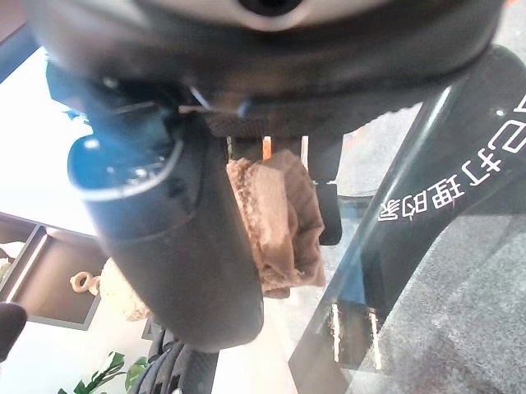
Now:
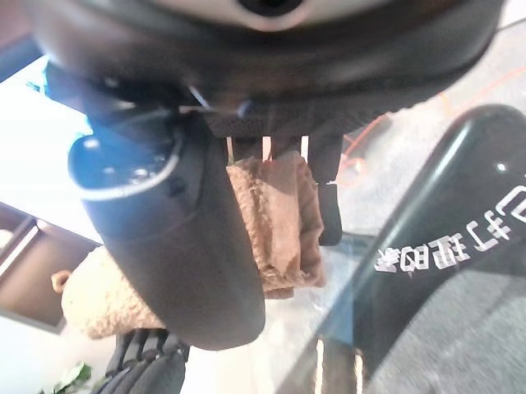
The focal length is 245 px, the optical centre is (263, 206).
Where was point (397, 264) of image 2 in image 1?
[398, 211]
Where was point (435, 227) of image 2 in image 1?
[432, 173]
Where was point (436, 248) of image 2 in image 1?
[434, 190]
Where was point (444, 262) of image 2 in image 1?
[441, 201]
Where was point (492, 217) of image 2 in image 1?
[485, 154]
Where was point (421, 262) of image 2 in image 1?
[420, 206]
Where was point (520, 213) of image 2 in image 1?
[509, 145]
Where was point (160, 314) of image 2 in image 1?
on the gripper
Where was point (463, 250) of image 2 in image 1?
[459, 188]
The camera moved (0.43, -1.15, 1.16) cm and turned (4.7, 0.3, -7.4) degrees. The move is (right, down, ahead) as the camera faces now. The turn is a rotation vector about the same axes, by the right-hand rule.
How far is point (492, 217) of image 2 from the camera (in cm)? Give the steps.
Match in image 1: (485, 154)
Lens distortion: small
With the camera's turn undone = (485, 154) rotated by (-4.7, -0.3, 7.4) degrees = (484, 203)
Disparity in y = 203 - 217 = -14 px
Pixels from centre = 203 - 206 = -3 px
Depth = (focal length · move down - pixels from centre · move ahead) / disparity = (245 · (-1.15) - (-3) · 1.16) / (-14) = (-281.75 - (-3.48)) / (-14) = -278.27 / (-14) = 19.9 cm
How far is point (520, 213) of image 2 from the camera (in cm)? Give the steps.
Match in image 1: (509, 145)
Lens distortion: small
With the camera's turn undone = (509, 145) rotated by (-4.7, -0.3, 7.4) degrees = (508, 197)
Disparity in y = 197 - 213 = -16 px
Pixels from centre = 197 - 206 = -9 px
Depth = (focal length · move down - pixels from centre · move ahead) / disparity = (245 · (-1.15) - (-9) · 1.16) / (-16) = (-281.75 - (-10.44)) / (-16) = -271.31 / (-16) = 17.0 cm
